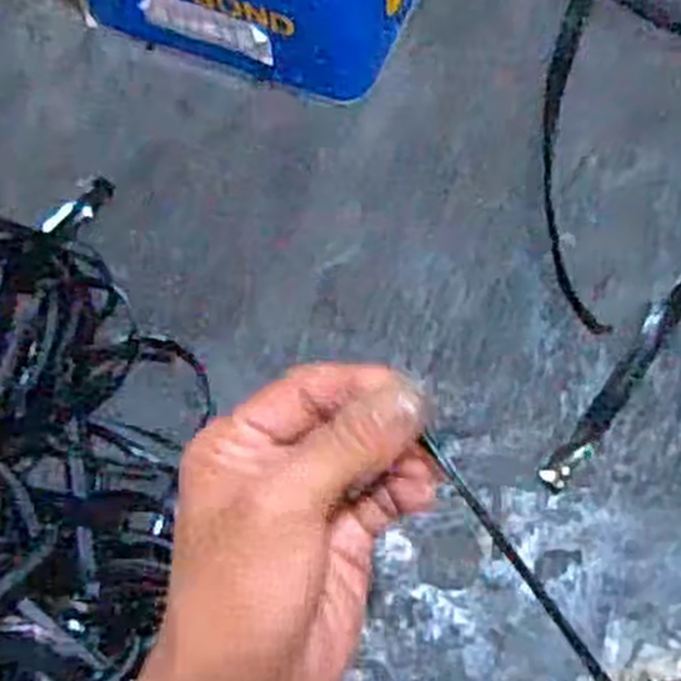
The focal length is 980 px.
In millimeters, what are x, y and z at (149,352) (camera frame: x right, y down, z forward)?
(-120, 7, 625)

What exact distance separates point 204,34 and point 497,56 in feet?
0.693

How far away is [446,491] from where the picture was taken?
602 mm

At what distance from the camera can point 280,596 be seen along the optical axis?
296 millimetres

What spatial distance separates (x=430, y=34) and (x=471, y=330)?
231 mm

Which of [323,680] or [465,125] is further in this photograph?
[465,125]

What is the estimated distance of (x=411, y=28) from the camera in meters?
0.719

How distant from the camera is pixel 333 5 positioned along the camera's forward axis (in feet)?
2.131

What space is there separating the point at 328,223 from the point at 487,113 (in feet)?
0.469

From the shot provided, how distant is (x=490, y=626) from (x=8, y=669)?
27.0 cm

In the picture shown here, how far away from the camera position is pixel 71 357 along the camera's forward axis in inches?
23.95

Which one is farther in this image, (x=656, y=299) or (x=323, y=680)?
(x=656, y=299)

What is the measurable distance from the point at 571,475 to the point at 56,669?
31.7cm

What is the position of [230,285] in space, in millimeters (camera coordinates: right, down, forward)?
(-72, -37, 656)

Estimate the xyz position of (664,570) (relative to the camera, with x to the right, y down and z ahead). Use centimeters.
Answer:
(19.7, 13.9, 58.7)

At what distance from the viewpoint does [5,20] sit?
2.522ft

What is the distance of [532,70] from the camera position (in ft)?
2.294

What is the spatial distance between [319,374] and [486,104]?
0.423m

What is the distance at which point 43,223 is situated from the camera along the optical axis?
668mm

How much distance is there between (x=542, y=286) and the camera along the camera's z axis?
2.155 ft
